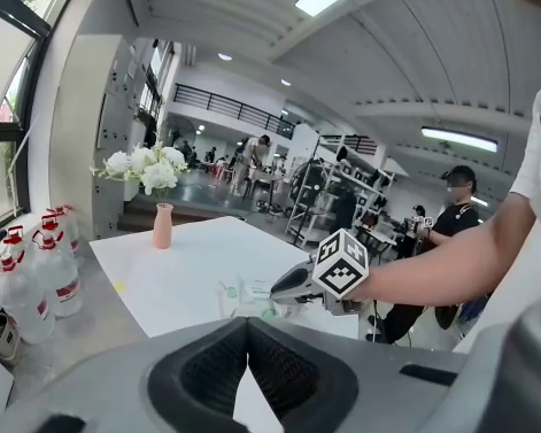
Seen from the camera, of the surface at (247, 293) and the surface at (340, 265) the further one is the surface at (247, 293).
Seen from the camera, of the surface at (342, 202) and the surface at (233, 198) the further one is the surface at (233, 198).
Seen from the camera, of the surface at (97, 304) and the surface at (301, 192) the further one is the surface at (301, 192).
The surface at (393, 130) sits 11 feet from the camera.
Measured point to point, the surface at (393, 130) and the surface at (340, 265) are 14 feet apart.
